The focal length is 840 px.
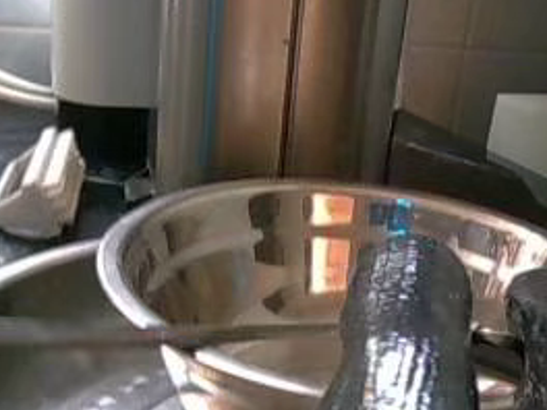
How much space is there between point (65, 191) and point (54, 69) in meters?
0.12

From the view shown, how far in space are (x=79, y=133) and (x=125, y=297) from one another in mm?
290

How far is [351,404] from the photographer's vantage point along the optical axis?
0.214 feet

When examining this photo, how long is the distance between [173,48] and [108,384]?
18.0 cm

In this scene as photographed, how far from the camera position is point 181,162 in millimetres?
379

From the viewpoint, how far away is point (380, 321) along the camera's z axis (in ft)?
0.24

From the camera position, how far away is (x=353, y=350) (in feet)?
0.24

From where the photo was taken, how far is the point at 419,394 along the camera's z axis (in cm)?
6.5

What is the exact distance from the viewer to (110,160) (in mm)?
449

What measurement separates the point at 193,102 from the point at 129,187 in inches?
2.76

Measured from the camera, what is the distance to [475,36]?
2.335 feet

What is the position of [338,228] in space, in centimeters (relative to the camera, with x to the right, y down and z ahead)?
(2.2, 0.8, 28.0)

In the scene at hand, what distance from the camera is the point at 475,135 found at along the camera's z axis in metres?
0.74

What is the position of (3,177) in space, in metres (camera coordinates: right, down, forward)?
(-0.125, -0.012, 0.404)

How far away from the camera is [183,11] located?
0.36 metres

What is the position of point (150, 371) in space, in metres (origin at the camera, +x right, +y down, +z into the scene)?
(-0.035, 0.048, 0.242)

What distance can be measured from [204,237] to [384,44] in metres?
0.16
